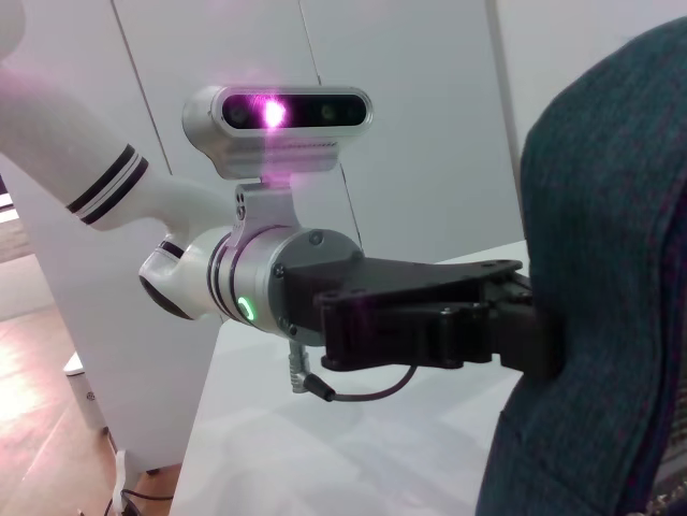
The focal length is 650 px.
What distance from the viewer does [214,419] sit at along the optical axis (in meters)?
0.48

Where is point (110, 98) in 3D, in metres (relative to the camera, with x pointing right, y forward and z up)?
(-0.485, 1.324, 0.327)

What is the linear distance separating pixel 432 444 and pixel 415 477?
0.03 meters

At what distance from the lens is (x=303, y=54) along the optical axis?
1272mm

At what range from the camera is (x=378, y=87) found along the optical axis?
1.29 m

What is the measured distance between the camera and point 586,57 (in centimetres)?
93.3

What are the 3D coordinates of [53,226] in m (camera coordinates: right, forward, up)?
(-0.631, 1.392, 0.072)

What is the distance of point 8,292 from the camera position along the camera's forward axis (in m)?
3.27

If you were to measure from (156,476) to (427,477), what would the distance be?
1.33 metres

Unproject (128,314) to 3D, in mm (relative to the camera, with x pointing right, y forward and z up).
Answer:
(-497, 1462, -121)

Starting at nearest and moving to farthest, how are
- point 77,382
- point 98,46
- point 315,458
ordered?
1. point 315,458
2. point 98,46
3. point 77,382

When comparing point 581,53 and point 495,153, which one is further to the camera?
point 495,153

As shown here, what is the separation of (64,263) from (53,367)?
1212mm

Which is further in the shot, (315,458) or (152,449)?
(152,449)

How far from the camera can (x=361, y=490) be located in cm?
36.6

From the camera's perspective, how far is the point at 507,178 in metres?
1.37

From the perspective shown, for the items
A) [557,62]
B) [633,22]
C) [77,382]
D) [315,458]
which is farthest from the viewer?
[77,382]

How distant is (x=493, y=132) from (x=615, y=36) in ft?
1.63

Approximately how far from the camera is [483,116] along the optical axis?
1.31 m

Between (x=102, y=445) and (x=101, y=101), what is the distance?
3.161 feet

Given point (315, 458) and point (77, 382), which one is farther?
point (77, 382)

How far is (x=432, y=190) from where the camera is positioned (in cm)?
137.9

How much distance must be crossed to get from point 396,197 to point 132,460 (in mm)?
886
